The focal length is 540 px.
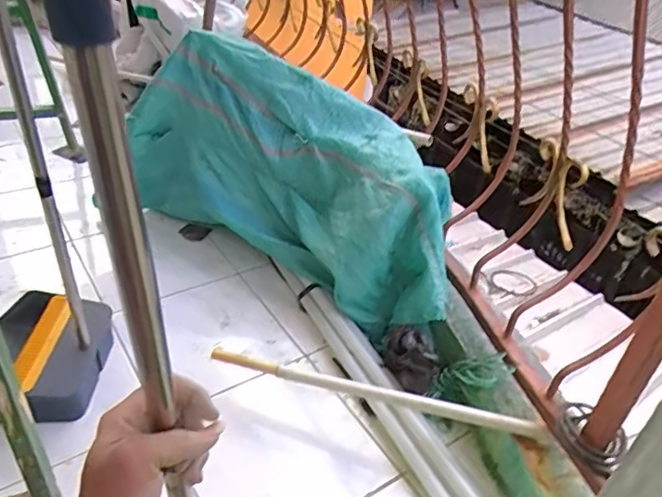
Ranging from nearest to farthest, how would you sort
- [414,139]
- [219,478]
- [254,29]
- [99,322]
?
[219,478]
[99,322]
[414,139]
[254,29]

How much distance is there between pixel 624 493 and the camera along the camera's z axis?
0.633ft

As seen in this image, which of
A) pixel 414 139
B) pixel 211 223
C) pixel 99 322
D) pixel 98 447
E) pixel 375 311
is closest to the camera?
pixel 98 447

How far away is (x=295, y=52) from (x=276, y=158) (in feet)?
3.202

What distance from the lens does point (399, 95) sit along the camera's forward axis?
1.472 m

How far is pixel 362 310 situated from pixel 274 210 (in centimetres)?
32.4

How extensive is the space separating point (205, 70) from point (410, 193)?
0.609m

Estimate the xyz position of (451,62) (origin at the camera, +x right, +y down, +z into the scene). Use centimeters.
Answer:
(27.6, -42.4, 122.2)

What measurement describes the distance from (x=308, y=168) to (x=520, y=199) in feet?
1.515

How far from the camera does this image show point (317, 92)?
1.284m

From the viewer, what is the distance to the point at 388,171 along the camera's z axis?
1.116m

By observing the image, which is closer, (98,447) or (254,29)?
(98,447)

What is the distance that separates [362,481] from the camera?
0.882 meters

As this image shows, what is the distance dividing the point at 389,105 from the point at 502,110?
425 mm

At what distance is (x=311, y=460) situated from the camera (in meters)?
0.931

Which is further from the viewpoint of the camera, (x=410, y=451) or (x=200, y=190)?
(x=200, y=190)

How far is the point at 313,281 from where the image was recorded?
1.221 meters

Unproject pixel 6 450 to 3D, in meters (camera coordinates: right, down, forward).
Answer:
(-0.539, 0.335, 0.889)

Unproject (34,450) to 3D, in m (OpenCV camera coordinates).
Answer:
(-0.334, 0.227, 0.604)

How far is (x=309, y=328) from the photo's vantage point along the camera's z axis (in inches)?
44.49

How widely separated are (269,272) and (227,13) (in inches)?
58.45

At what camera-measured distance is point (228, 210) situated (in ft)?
4.368

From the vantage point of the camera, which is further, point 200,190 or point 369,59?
point 369,59
